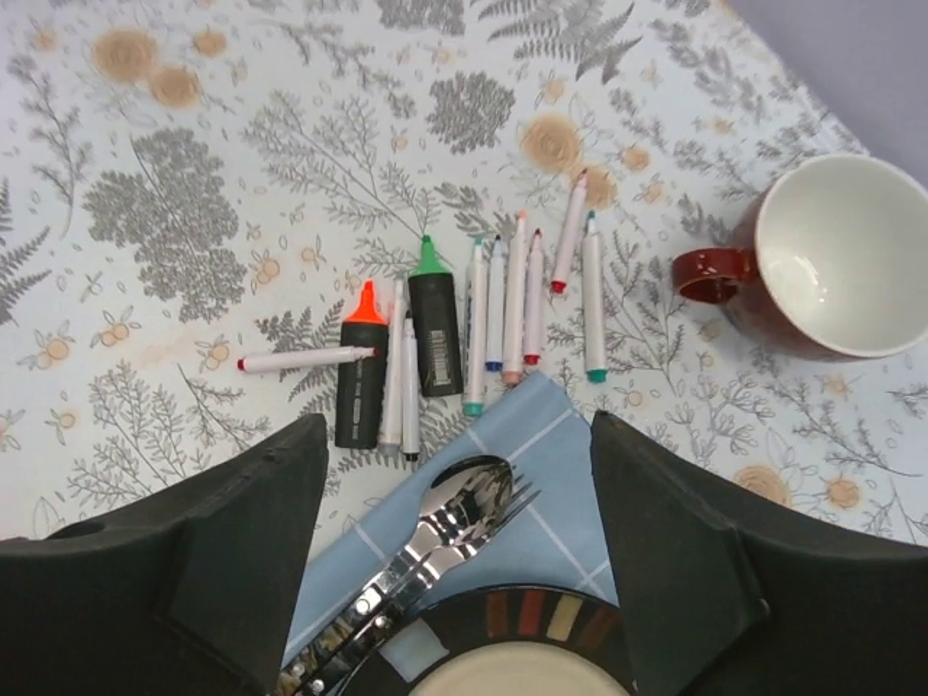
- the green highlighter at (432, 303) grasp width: 2.6 cm.
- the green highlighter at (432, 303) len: 9.9 cm.
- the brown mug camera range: 34.8 cm.
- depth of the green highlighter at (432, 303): 33.8 cm.
